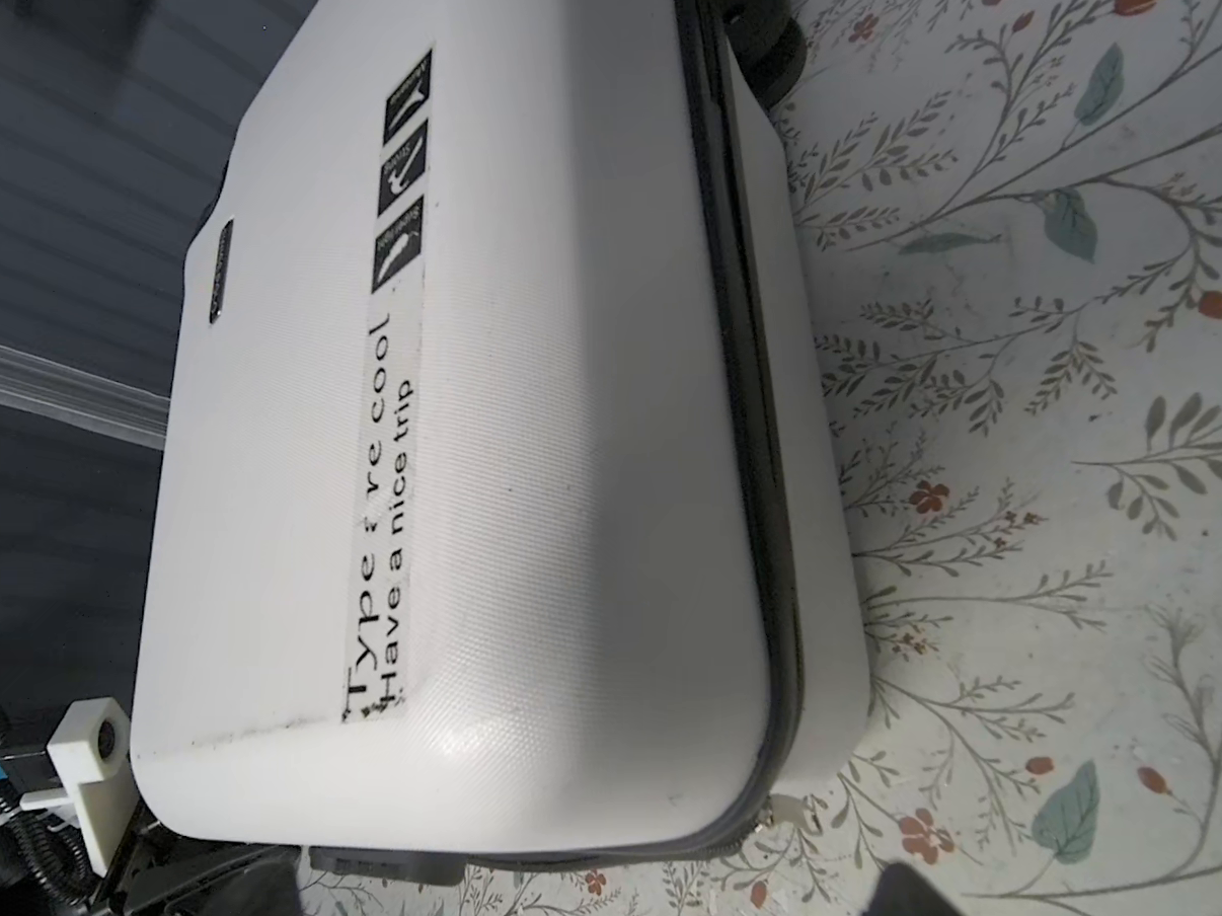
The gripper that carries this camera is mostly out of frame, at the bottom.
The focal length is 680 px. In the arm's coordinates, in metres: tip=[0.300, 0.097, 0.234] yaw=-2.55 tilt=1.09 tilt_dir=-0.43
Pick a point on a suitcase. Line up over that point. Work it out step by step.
Suitcase: pixel (506, 610)
Going straight down, the gripper lands at: (1021, 846)
Gap right in the image ~ -0.043 m
Gap up in the image ~ 0.051 m
Image right, in the arm's axes = (cos(yaw), sin(yaw)) = (cos(-2.55), sin(-2.55)) = (-0.830, -0.558)
Image up, in the arm's axes = (-sin(yaw), cos(yaw)) = (0.558, -0.830)
Move = gap right * image right + gap up * image up = -0.043 * (-0.830, -0.558) + 0.051 * (0.558, -0.830) = (0.064, -0.018) m
New position = tip + move = (0.300, 0.097) + (0.064, -0.018) = (0.364, 0.079) m
Distance to move = sqrt(0.064**2 + (-0.018)**2) = 0.066 m
Lined up before moving (within 0.02 m)? 0.066 >= 0.02, so no
